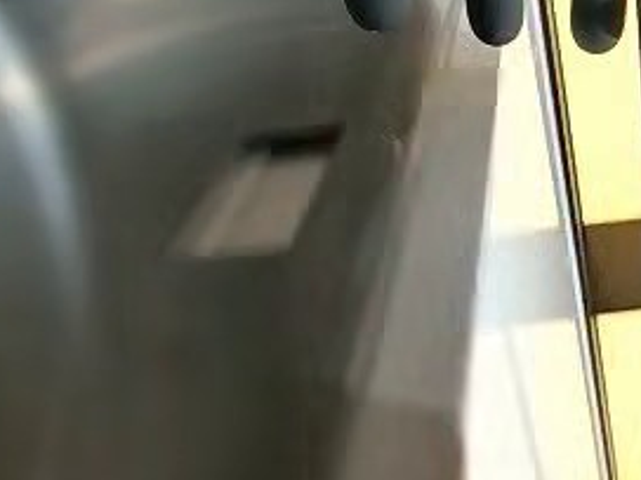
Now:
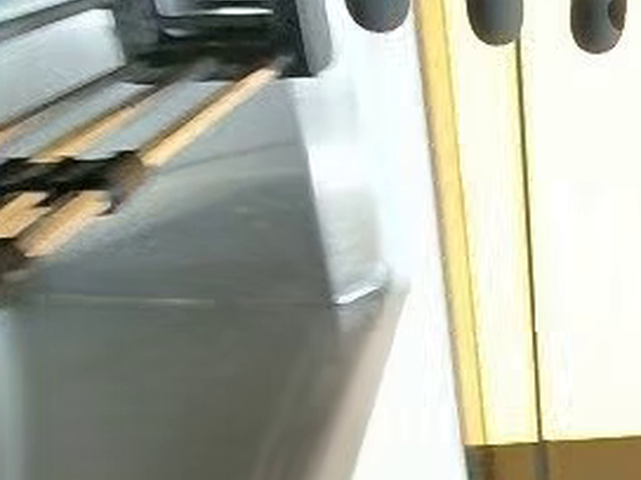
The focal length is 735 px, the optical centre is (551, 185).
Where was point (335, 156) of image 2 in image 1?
out of view
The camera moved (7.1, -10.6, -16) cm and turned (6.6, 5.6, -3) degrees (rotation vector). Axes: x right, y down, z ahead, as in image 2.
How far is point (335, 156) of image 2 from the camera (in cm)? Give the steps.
Match in image 1: out of view, so can't triangulate
Estimated depth ~ 41.3 cm
